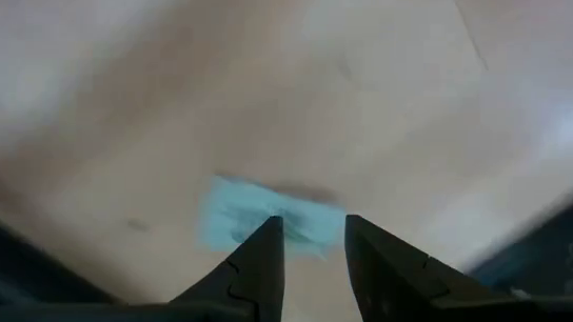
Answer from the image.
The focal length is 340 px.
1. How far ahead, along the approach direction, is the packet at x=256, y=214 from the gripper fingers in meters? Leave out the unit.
0.041
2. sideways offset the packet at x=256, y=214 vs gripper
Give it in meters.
left by 0.021
